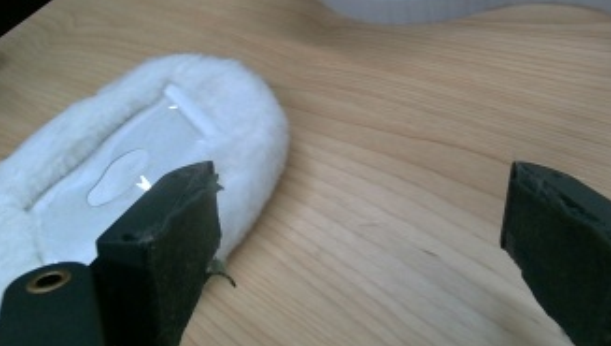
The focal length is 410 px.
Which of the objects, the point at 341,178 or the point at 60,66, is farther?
the point at 60,66

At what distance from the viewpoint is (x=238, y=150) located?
162 millimetres

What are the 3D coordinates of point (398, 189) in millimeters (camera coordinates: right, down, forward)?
(37, 7, 158)

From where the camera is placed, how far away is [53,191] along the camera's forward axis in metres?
0.183

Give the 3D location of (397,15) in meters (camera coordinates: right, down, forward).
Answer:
(0.050, -0.085, 0.215)

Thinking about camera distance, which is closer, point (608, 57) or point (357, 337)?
point (357, 337)

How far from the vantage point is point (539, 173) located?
3.29 inches

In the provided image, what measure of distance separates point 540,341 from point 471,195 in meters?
0.052

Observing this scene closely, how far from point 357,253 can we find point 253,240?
1.74 inches

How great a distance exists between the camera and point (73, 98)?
283 millimetres

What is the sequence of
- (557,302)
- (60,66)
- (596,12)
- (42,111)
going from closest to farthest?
(557,302) < (596,12) < (42,111) < (60,66)

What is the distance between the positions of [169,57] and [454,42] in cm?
14.0

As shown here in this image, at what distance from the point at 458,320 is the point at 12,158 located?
0.659 feet

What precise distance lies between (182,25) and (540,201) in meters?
0.280

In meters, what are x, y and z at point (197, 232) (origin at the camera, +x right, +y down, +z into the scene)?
(-0.022, 0.012, 0.084)

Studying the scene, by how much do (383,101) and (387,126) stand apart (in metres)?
0.015

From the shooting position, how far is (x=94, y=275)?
6.6 cm

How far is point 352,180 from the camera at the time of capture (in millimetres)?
168

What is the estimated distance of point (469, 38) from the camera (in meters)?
0.194

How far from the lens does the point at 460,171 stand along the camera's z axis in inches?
6.06

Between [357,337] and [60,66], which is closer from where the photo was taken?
[357,337]

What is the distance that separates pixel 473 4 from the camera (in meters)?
0.200

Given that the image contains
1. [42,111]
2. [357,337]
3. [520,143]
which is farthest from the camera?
[42,111]
